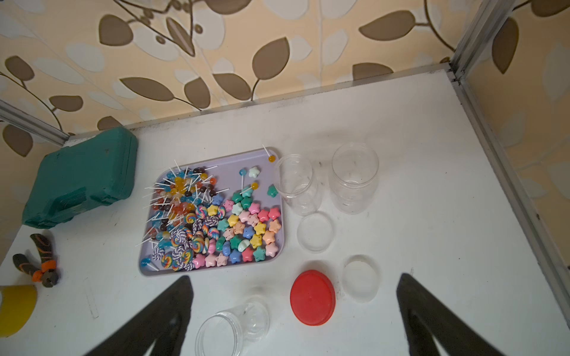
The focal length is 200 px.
**Question:** my fingertips and the red lid: how far apart?
**Answer:** 242mm

